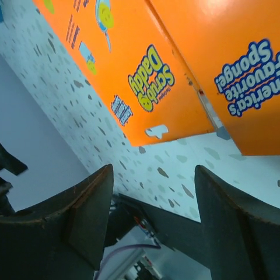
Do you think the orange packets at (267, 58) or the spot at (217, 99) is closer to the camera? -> That's the orange packets at (267, 58).
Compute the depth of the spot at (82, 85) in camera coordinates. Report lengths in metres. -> Maybe 0.321 m.
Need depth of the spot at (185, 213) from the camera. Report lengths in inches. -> Roughly 12.1 in.
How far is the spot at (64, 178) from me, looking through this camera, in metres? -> Approximately 0.757 m.
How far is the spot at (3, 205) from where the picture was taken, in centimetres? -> It's 42.7 cm away.
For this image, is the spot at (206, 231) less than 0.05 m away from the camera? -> No
